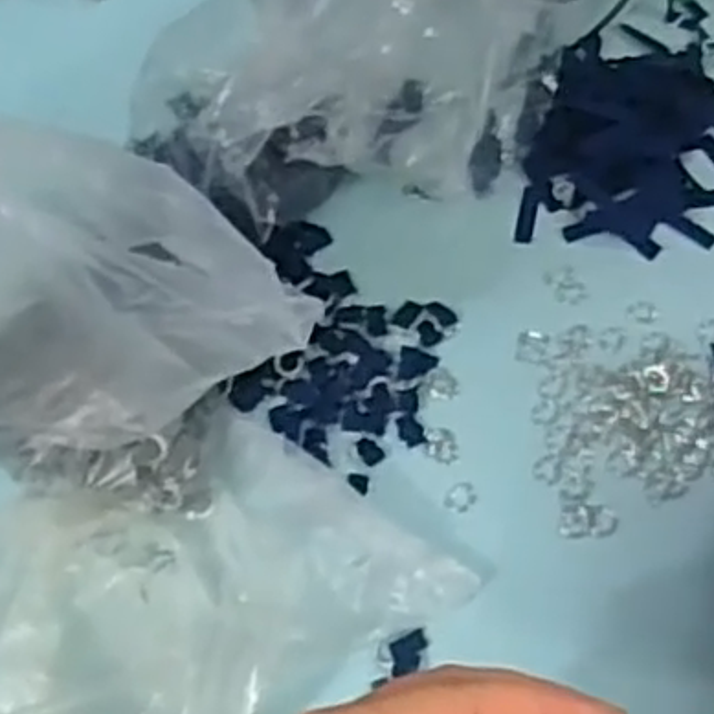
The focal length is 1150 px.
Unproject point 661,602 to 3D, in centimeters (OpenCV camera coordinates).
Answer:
(17.2, 13.8, 64.6)

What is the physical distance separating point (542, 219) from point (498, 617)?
0.28 m

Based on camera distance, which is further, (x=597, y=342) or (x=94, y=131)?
(x=94, y=131)

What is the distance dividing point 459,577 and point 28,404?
0.27m

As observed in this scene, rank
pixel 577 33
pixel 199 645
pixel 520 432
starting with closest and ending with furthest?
pixel 199 645
pixel 520 432
pixel 577 33

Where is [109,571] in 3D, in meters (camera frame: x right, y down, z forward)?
(-0.140, 0.122, 0.682)

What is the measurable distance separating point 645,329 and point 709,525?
5.43 inches

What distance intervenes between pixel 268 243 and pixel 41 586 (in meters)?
0.26

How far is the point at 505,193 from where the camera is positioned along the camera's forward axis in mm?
795

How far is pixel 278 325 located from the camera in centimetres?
58.1

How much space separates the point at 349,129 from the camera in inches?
30.05

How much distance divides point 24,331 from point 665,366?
38.7 cm

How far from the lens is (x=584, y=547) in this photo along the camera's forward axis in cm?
67.3

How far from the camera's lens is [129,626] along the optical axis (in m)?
0.67

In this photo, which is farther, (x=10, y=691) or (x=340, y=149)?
(x=340, y=149)

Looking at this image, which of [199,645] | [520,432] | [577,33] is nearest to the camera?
[199,645]

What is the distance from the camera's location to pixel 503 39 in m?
0.85

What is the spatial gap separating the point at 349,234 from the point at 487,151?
0.11 metres

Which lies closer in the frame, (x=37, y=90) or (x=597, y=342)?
(x=597, y=342)

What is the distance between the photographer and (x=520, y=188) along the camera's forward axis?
0.79 metres

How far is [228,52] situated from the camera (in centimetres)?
76.4

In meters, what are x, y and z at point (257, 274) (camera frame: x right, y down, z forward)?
(-0.051, -0.044, 0.607)

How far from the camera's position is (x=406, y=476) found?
70.8cm
